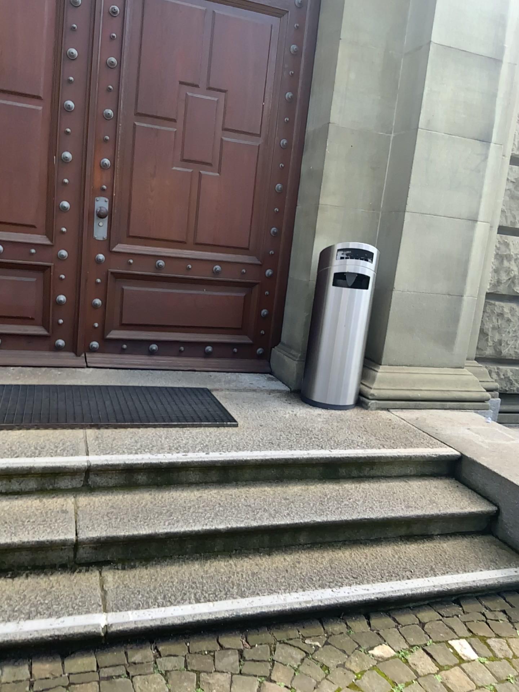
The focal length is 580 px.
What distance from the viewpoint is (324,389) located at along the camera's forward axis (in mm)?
3652

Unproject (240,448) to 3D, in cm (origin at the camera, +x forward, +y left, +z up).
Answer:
(279, 9, -53)

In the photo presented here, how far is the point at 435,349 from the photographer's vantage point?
13.3 ft

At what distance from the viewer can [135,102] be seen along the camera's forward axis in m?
3.77

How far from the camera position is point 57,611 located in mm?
1947

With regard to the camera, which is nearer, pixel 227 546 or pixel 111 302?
pixel 227 546

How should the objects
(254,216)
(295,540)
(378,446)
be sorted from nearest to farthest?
(295,540)
(378,446)
(254,216)

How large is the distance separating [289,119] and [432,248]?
54.0 inches

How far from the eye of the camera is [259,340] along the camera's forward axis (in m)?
4.41

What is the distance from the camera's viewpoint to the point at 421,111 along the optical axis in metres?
3.69

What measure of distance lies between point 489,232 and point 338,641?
297 cm

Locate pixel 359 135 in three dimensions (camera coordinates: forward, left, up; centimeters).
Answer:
(386, -67, 136)

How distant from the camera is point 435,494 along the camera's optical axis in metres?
2.90

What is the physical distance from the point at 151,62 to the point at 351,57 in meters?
1.30

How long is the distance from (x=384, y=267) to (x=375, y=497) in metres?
1.65

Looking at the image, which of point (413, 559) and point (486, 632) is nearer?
point (486, 632)

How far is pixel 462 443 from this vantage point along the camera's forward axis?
3.25 m

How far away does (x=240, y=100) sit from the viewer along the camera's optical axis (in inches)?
157

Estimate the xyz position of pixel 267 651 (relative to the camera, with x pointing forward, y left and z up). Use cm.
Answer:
(202, -3, -110)

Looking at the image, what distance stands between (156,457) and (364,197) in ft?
7.57

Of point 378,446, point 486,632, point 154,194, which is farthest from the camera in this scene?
point 154,194

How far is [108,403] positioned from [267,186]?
1967mm

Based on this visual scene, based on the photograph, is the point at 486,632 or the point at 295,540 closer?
the point at 486,632
